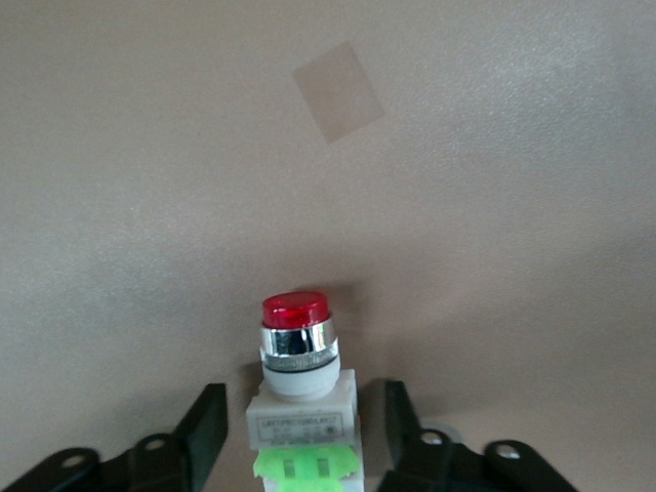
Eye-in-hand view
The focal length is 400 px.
Do you see a red button anywhere? Answer yes or no.
yes
Checking: how far is the spot at (194, 427) from my camera right now? Give it in metres.
0.124 m
If I'm looking through this camera, how far away is the spot at (48, 172)? Give it in metres.
0.155 m
